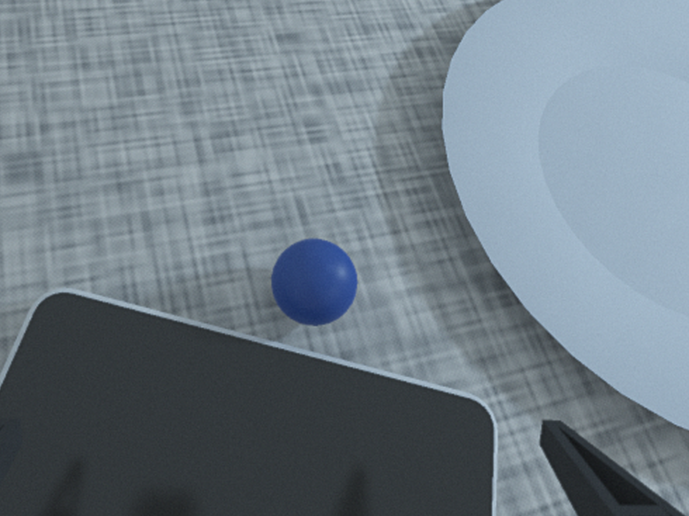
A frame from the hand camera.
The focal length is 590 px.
Pointing the fingers straight at the ball calls for a shift of 1.0 centimeters right and 0.4 centimeters up.
To be in line with the plate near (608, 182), the fingertips should slide 13.8 centimeters right.
In the wrist camera image, pointing straight at the plate requires the gripper to move up.
The left/right gap between the gripper fingers and the phone measures 1.7 centimeters left.
The remaining forward travel before the fingers are even with the plate is 13.9 centimeters.
